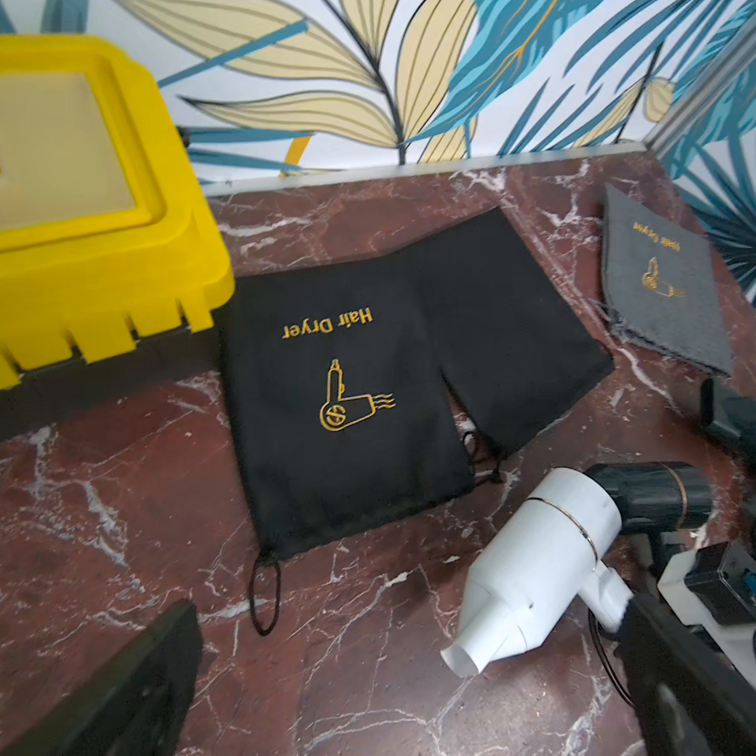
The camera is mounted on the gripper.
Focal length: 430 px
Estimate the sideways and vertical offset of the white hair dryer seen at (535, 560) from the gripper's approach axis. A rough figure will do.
right 89 mm, then down 161 mm
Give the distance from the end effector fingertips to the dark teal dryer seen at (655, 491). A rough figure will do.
about 402 mm
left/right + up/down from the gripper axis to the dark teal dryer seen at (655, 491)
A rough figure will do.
right 237 mm, then down 195 mm
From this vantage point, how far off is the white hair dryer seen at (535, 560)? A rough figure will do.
about 304 mm
